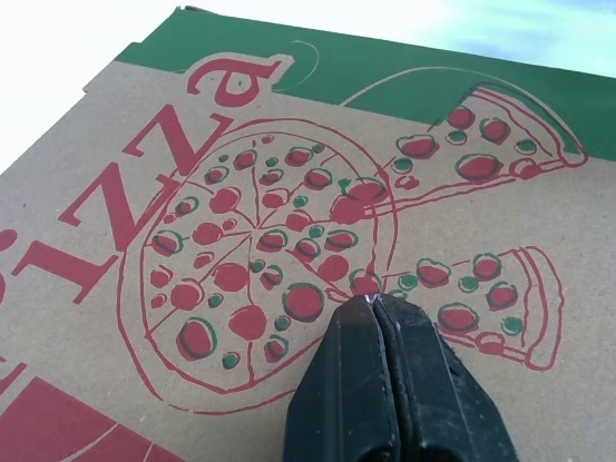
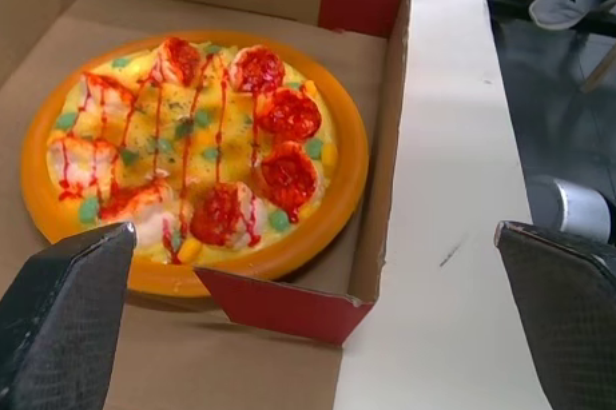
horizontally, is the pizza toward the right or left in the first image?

right

